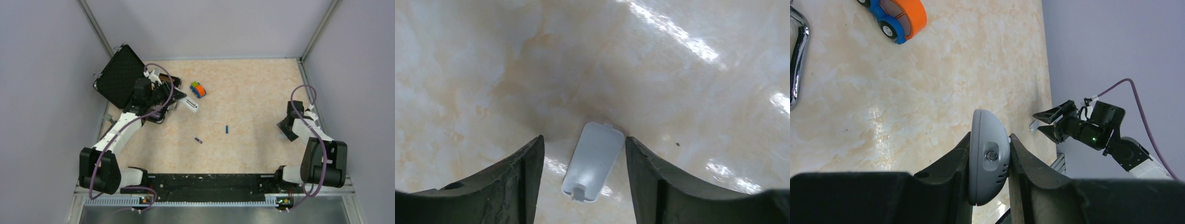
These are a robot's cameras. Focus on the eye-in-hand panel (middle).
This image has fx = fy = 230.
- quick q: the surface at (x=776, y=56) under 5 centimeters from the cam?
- No.
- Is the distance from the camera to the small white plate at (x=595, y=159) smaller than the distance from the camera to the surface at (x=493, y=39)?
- No.
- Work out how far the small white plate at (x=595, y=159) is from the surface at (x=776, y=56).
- 12.4 centimeters.
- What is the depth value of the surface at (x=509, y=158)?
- 10.3 centimeters.
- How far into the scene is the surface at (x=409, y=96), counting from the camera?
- 14.7 centimeters.
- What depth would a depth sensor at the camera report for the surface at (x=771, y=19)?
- 12.1 centimeters.
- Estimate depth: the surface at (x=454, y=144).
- 15.8 centimeters.
